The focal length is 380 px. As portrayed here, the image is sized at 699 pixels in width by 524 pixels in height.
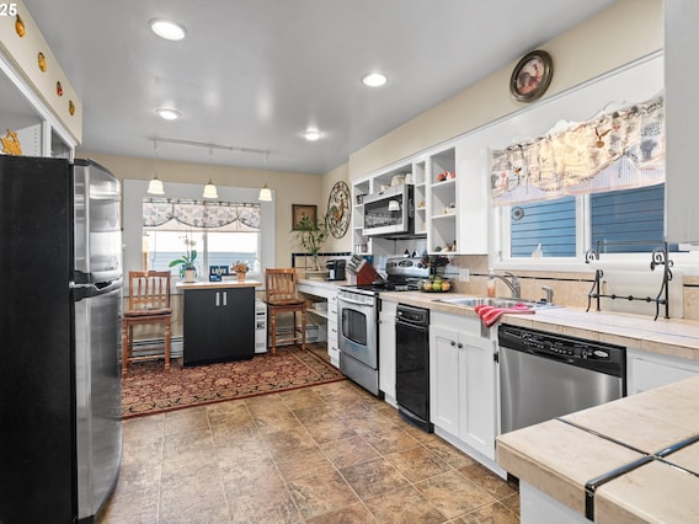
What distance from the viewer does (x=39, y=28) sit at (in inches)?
82.7

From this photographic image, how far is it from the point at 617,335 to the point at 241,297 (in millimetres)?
3902

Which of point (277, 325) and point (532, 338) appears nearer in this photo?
point (532, 338)

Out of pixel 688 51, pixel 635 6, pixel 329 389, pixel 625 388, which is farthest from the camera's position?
pixel 329 389

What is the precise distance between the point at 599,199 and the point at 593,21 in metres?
0.94

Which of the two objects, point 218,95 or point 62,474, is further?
point 218,95

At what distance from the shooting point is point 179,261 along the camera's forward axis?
4.93m

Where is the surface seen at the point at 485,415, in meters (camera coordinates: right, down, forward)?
(0.77, 0.86, 2.14)

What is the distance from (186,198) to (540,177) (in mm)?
4249

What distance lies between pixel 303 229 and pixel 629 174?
425cm

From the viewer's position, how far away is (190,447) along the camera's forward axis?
2467 millimetres

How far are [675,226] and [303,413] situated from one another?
2.85 m

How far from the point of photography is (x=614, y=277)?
202 cm

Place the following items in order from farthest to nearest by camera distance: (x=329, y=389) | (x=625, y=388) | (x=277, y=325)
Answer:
(x=277, y=325)
(x=329, y=389)
(x=625, y=388)

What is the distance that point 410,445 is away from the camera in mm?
2448

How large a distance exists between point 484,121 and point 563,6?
2.76 ft

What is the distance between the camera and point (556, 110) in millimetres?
2224

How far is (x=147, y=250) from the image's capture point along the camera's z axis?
483cm

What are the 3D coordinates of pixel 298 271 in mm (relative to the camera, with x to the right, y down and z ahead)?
(-746, 135, 5616)

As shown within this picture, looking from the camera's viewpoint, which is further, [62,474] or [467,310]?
[467,310]

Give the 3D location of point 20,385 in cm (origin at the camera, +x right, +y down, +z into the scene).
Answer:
(-135, 51, 158)

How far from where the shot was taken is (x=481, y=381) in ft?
7.13

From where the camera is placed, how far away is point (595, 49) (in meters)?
2.00
